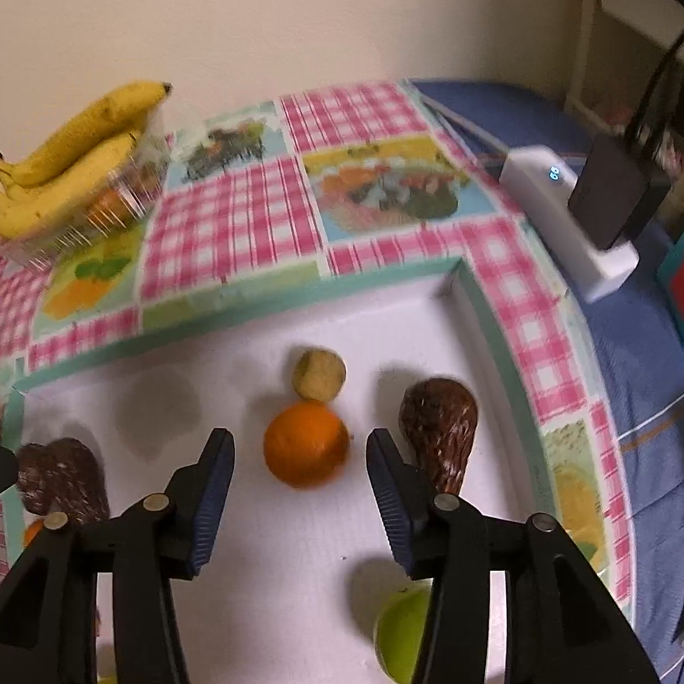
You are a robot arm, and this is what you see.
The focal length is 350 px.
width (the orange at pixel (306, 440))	3.5 cm
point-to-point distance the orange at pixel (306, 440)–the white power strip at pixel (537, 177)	22.1 cm
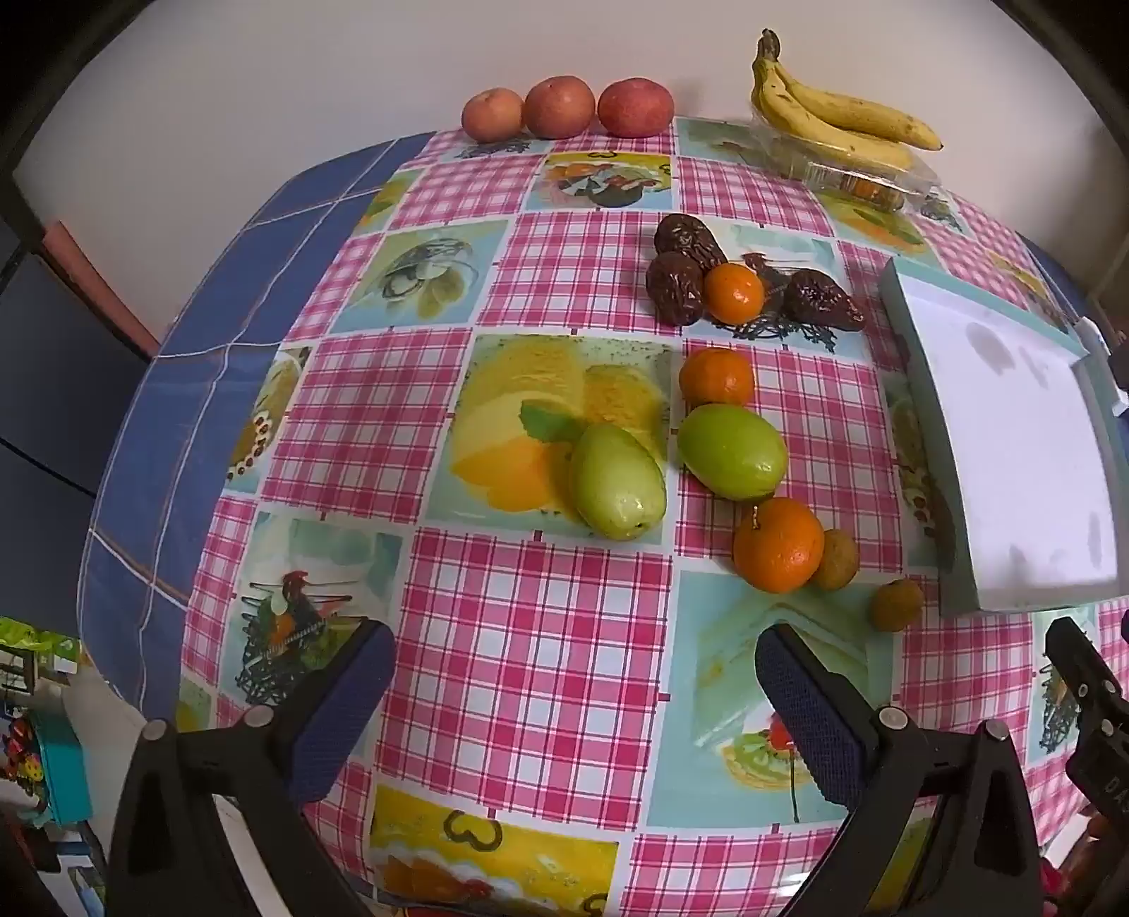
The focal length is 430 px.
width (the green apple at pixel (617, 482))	4.5 cm
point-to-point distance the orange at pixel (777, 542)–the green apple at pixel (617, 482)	6.7 cm
